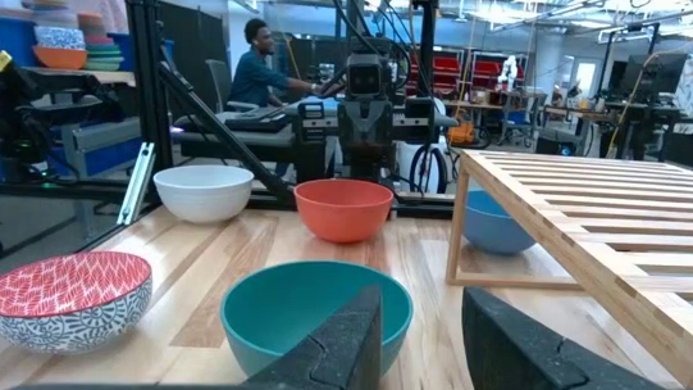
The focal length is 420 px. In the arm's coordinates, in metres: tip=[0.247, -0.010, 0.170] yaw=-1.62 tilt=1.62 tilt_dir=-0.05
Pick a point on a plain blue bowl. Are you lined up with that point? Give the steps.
Plain blue bowl: at (286, 298)
Where the gripper would land if lowered vertically: below the image
Gap right in the image ≈ -0.093 m
Gap up in the image ≈ 0.243 m
Image right, in the arm's axes = (cos(yaw), sin(yaw)) = (cos(-1.62), sin(-1.62)) = (-0.049, -0.999)
Image up, in the arm's axes = (-sin(yaw), cos(yaw)) = (0.999, -0.049)
Move = gap right * image right + gap up * image up = -0.093 * (-0.049, -0.999) + 0.243 * (0.999, -0.049) = (0.247, 0.081) m
Target = tip + move = (0.247, -0.010) + (0.247, 0.081) = (0.494, 0.071) m
Distance to move = sqrt(0.247^2 + 0.081^2) = 0.260 m
Lined up (within 0.02 m)? 0.260 >= 0.02, so no
